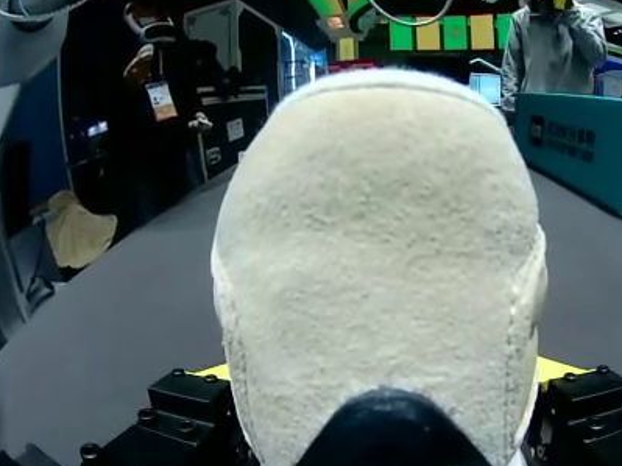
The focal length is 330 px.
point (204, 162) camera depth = 201 centimetres
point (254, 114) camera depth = 250 centimetres
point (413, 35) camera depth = 522 centimetres
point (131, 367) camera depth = 17 centimetres
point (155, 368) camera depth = 17 centimetres
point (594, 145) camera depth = 29 centimetres
